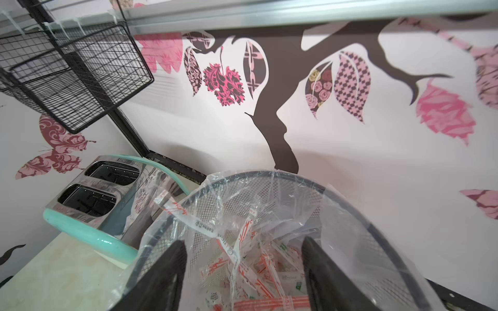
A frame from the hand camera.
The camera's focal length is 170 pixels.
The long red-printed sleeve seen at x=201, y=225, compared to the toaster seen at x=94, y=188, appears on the right side in the image.
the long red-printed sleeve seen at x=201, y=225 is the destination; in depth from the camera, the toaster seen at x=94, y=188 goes closer
